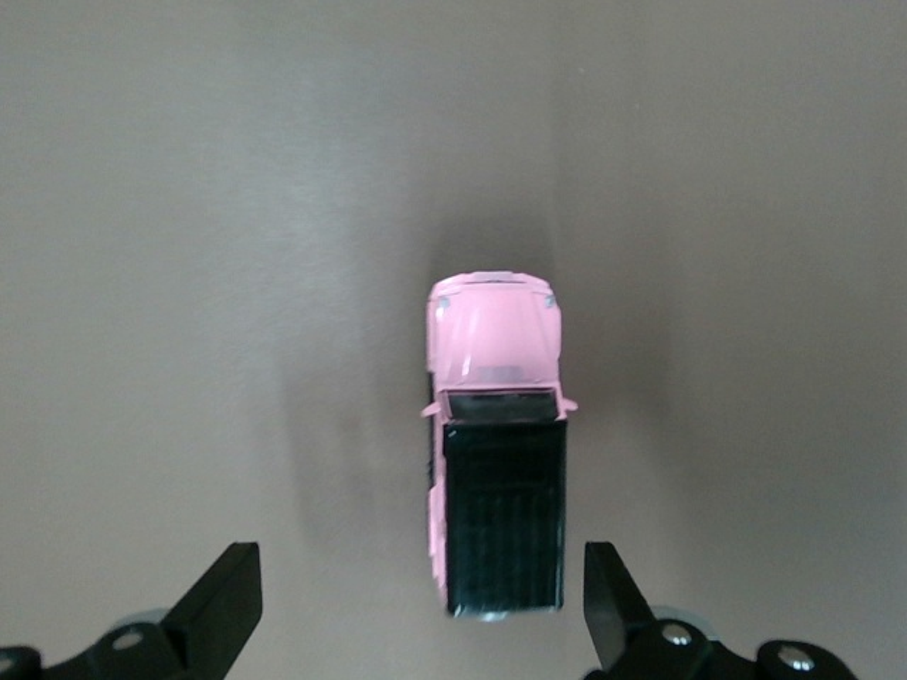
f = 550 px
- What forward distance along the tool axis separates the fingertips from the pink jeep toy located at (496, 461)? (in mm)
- 20 mm
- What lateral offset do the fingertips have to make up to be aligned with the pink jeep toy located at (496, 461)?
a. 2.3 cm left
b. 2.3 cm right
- b
